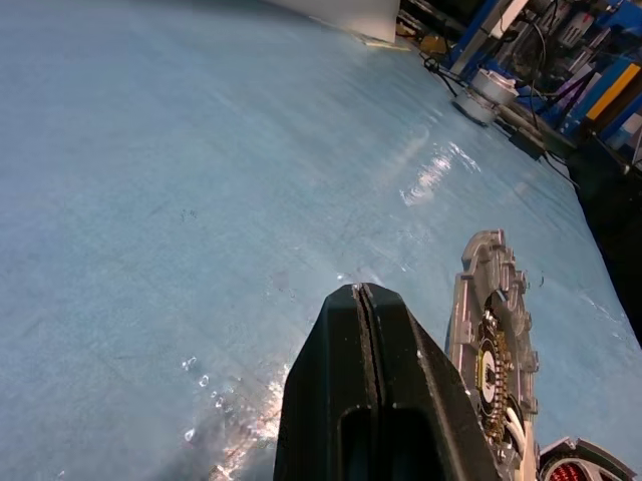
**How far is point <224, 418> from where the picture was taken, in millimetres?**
137

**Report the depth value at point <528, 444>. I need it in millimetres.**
134

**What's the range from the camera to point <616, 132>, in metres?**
0.918

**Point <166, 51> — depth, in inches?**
12.4

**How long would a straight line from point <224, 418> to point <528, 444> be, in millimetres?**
105

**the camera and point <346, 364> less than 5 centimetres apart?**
no

